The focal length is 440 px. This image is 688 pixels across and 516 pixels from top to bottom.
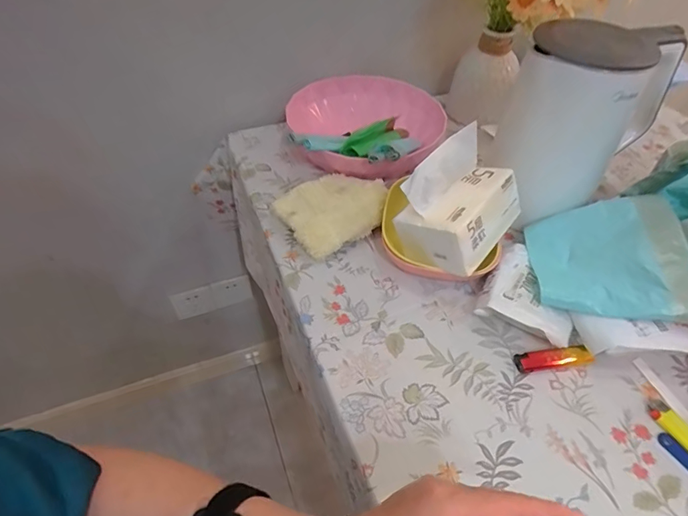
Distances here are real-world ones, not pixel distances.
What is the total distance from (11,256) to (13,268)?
33mm

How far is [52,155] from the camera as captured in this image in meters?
0.650

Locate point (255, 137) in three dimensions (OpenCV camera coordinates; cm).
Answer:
(-14.1, -19.3, 70.9)

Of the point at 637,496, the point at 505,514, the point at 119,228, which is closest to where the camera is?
the point at 505,514

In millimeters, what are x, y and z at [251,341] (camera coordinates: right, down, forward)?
(-245, 222, 1170)

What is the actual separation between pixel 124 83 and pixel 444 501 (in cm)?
65.0

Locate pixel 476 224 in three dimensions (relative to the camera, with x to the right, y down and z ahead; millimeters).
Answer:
(139, -35, 461)

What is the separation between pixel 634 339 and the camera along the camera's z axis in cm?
42.4

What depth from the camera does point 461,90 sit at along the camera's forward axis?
2.496 feet

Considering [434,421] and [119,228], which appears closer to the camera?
[434,421]

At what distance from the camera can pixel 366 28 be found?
0.744 meters

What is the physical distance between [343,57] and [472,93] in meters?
0.230

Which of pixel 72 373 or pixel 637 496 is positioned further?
pixel 72 373

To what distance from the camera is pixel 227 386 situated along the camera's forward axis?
1198 millimetres

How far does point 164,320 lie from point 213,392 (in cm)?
26.9

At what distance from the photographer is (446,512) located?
0.238m

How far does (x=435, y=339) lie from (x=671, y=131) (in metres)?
0.651

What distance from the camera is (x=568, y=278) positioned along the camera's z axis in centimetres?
46.9

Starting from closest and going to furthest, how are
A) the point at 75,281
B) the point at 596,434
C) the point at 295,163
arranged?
the point at 596,434
the point at 295,163
the point at 75,281

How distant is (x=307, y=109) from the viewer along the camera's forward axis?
0.743 meters

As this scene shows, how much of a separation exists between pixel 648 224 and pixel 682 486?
0.822 feet

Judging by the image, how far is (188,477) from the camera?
310 millimetres

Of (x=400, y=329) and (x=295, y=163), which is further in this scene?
(x=295, y=163)
